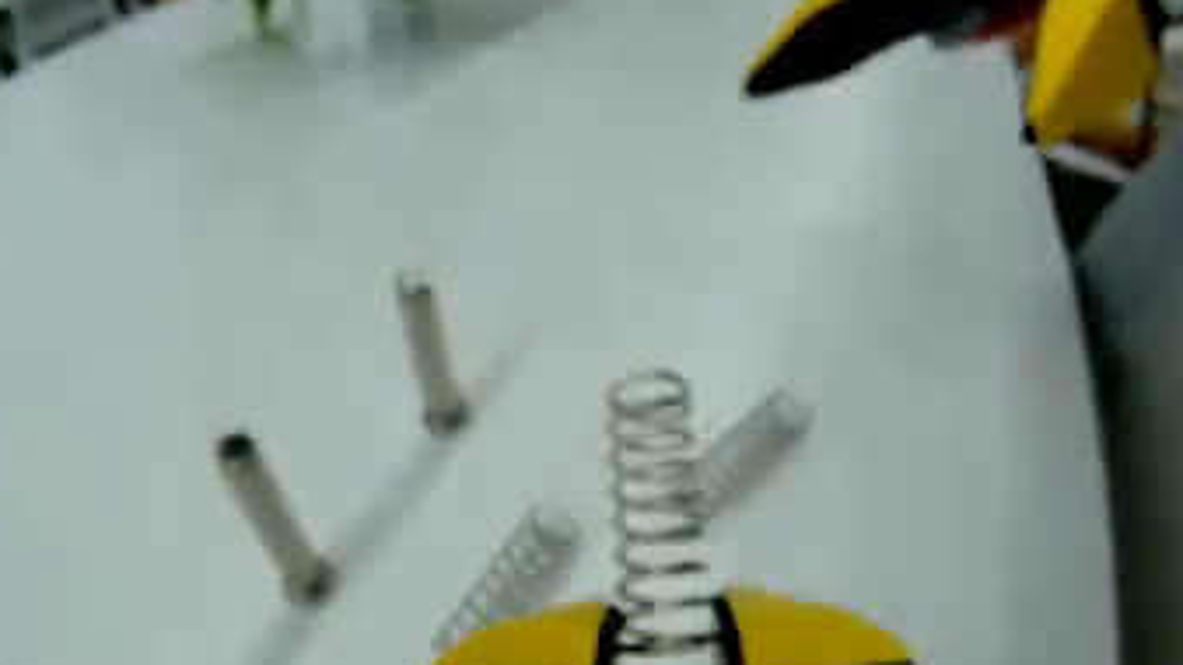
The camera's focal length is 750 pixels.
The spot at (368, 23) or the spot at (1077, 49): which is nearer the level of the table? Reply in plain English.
Of the spot at (368, 23) and the spot at (1077, 49), the spot at (368, 23) is lower.

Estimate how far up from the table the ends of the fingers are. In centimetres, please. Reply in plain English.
To bring its tips level with the table, the hand must descend 6.7 centimeters.

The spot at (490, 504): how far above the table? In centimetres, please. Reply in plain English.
The spot at (490, 504) is 0.0 centimeters above the table.

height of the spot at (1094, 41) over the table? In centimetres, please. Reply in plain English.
Measured up from the table, the spot at (1094, 41) is at 13.8 centimeters.

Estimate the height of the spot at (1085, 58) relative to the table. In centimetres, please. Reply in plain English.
Measured up from the table, the spot at (1085, 58) is at 13.4 centimeters.

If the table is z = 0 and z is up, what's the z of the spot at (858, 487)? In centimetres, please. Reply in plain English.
The spot at (858, 487) is 0.0 centimeters above the table.

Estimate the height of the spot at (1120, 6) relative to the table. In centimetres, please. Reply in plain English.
The spot at (1120, 6) is 14.6 centimeters above the table.

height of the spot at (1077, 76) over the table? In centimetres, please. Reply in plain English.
Measured up from the table, the spot at (1077, 76) is at 13.0 centimeters.

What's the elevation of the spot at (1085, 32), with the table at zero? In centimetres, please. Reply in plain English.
Relative to the table, the height of the spot at (1085, 32) is 14.0 centimeters.

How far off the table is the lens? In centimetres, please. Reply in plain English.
The lens's height over the table is 17.9 centimeters.

